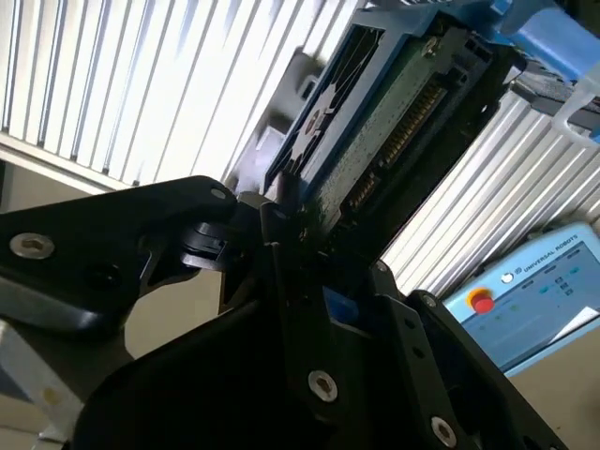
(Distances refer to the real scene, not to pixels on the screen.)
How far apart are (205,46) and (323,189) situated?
0.349m

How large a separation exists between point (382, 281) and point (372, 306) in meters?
0.013

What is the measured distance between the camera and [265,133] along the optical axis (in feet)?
1.453

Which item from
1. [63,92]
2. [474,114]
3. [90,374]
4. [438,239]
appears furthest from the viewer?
[438,239]

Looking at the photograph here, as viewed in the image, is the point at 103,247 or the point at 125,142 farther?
the point at 125,142

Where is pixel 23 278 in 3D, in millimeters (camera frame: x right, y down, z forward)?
(-47, 9, 62)

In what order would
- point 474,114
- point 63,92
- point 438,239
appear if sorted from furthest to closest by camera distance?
1. point 438,239
2. point 63,92
3. point 474,114

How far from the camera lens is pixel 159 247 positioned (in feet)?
0.310

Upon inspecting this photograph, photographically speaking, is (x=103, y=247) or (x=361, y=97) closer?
(x=103, y=247)

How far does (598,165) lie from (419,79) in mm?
517

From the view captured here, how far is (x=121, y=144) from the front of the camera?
0.465 meters

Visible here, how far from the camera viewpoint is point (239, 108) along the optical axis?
1.442 feet

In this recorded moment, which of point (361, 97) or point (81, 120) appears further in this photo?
point (81, 120)

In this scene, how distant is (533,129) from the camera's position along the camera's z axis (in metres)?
0.451

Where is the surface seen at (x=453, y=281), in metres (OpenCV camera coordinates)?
(0.239, 0.090, 0.571)

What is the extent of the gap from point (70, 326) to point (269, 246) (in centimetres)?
5.0

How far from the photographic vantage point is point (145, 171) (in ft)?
1.585

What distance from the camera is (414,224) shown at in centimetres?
51.8

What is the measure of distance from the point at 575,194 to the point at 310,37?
0.406 m

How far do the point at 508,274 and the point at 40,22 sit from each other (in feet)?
2.144

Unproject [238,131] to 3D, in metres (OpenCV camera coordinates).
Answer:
(-0.073, -0.112, 0.454)

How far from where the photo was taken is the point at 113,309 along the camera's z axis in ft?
0.215

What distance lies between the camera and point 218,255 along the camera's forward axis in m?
0.110
